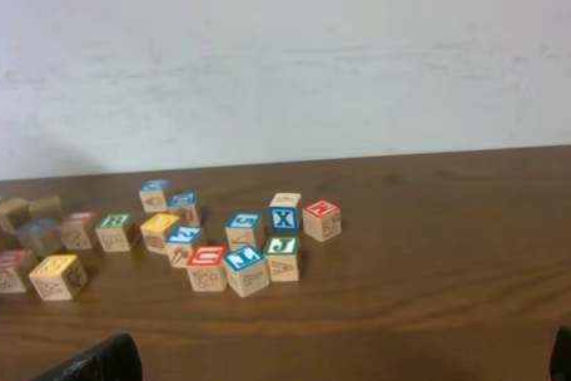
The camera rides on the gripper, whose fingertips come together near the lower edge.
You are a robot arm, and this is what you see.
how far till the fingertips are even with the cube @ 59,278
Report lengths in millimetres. ~232 mm.
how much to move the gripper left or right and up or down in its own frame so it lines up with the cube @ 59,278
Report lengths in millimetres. 250 mm left; 124 mm down.
